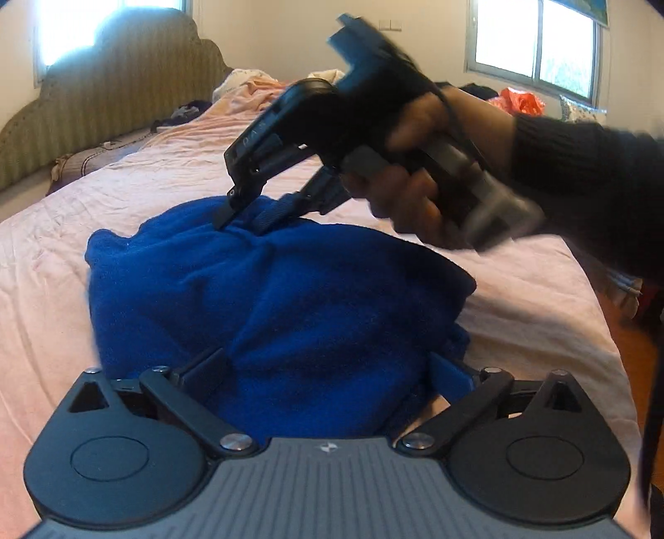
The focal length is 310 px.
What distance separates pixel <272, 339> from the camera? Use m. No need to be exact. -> 0.14
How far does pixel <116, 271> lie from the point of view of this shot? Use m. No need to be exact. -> 0.17
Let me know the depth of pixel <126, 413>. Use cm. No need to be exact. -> 6
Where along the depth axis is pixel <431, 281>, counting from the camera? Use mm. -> 183
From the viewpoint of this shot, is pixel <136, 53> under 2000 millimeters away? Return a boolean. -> true
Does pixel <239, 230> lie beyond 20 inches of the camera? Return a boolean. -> false
